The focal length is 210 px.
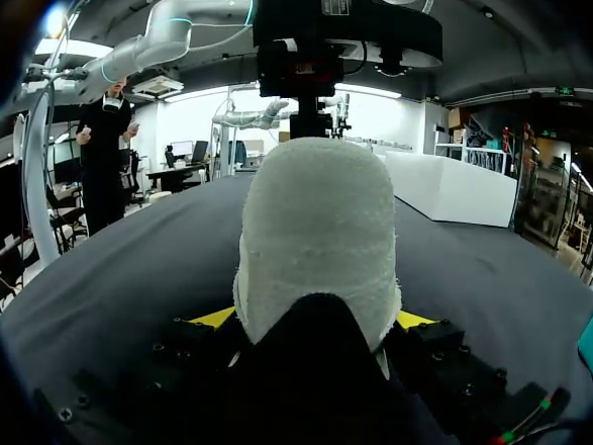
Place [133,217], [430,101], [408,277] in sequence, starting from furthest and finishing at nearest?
[430,101] → [133,217] → [408,277]

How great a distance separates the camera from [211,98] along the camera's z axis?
4.315 metres

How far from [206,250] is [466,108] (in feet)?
17.167

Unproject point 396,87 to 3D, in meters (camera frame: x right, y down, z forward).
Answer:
(2.180, -3.104, 3.708)

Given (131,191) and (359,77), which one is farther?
(359,77)

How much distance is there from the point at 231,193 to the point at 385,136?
4.464 metres

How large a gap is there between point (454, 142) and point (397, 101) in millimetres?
1550

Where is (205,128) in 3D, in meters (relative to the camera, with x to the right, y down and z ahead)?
(-2.262, -2.305, 4.537)

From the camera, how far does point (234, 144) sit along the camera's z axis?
6.635 feet

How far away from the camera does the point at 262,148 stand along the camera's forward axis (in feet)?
14.380

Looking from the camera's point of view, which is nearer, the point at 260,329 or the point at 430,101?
the point at 260,329

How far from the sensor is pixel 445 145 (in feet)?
11.478

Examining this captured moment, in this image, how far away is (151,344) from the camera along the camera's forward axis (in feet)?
0.337

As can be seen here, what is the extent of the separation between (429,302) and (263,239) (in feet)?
0.549

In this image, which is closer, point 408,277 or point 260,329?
point 260,329

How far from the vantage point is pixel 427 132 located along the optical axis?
12.671ft

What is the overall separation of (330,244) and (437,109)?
558.2 cm

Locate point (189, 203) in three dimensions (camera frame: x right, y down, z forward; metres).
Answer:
(-0.251, -0.046, 0.451)

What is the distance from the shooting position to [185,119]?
445.2cm

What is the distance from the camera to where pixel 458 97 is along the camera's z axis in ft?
9.875

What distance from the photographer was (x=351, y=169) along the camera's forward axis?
6.4 centimetres

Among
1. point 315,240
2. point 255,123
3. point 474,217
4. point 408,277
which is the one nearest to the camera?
point 315,240

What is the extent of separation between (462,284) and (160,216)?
0.494m
